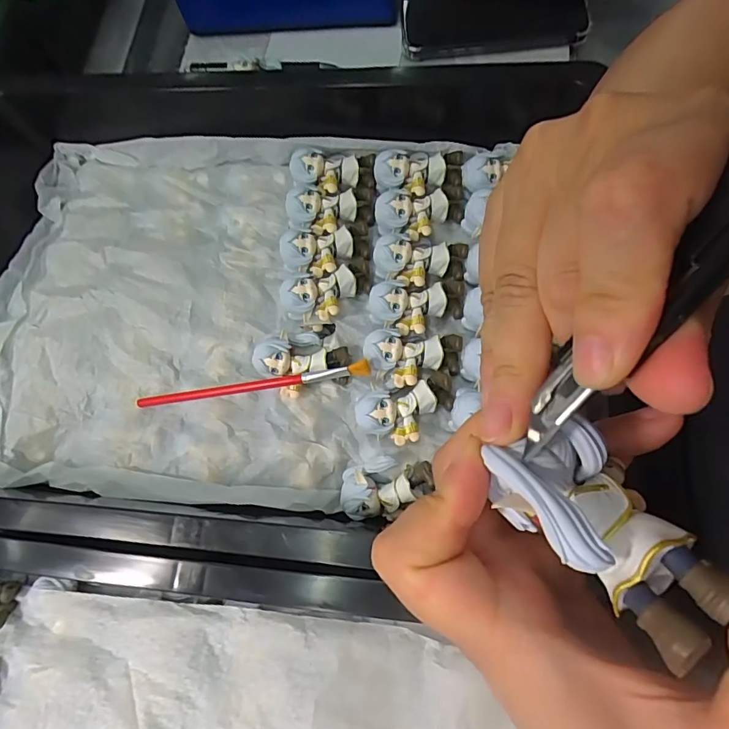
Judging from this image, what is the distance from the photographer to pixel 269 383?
0.978 ft

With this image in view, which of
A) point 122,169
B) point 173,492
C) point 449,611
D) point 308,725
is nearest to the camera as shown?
point 449,611

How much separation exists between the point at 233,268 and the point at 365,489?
18.7cm

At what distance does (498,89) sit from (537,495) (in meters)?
0.304

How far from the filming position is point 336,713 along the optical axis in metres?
0.244

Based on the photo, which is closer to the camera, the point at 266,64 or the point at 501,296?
the point at 501,296

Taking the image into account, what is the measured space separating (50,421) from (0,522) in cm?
8.9

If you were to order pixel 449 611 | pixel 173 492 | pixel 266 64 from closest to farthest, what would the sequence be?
1. pixel 449 611
2. pixel 173 492
3. pixel 266 64

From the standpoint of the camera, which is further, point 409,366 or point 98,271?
point 98,271

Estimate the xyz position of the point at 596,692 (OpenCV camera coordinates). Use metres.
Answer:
(0.050, 0.071, 0.099)

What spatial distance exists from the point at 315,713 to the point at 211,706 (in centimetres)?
6.0

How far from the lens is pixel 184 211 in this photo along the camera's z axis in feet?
1.178

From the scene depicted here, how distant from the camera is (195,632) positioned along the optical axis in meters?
0.269

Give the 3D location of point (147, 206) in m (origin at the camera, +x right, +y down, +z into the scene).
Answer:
(-0.172, -0.126, 0.365)

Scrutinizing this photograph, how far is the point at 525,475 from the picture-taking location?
10.9cm

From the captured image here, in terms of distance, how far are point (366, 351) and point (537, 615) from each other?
0.201 metres

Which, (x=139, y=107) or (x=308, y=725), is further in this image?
(x=139, y=107)

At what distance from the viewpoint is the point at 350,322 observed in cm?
32.2

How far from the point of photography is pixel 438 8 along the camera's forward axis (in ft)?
1.428

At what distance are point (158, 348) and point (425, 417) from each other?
0.635ft

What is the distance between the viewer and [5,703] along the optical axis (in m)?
0.272

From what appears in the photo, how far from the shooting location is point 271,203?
34.9cm

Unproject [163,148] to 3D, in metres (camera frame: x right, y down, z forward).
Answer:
(-0.158, -0.170, 0.361)
